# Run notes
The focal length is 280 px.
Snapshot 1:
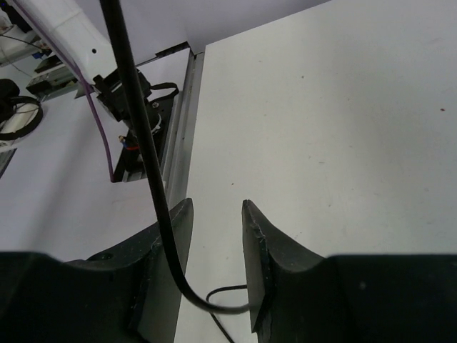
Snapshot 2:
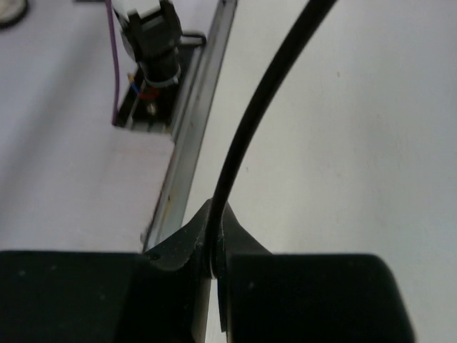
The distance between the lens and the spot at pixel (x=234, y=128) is 443 mm.
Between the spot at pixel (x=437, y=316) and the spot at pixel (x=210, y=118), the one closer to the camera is the spot at pixel (x=437, y=316).
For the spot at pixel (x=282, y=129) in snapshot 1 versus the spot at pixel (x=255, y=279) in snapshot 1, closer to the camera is the spot at pixel (x=255, y=279) in snapshot 1.
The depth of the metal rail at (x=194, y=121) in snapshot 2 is 463 mm.
